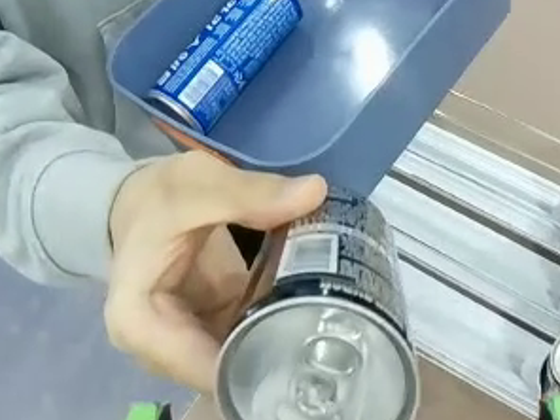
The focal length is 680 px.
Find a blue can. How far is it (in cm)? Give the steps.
Position in the image: (239, 38)
Endpoints: (203, 30), (254, 72)
Apparent span = sqrt((254 - 203)^2 + (72 - 30)^2) = 66 px
Real span: about 5.0 cm
Depth = focal length * real span / apparent span = 680 * 5.0 / 66 = 51.5 cm
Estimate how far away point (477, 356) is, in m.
0.603
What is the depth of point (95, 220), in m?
0.303
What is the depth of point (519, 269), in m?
0.634
